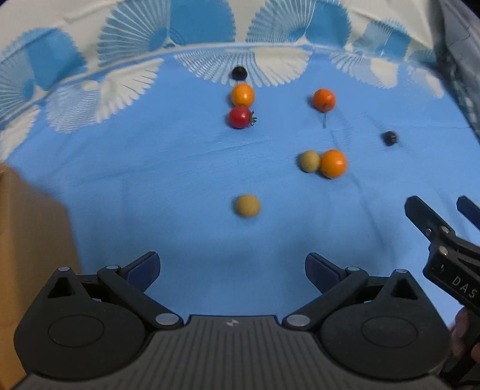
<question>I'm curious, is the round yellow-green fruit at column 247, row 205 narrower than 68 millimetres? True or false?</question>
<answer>true</answer>
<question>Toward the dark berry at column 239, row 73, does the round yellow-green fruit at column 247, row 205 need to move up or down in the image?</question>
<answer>up</answer>
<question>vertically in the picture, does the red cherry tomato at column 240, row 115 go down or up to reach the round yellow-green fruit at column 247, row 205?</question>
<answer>down</answer>
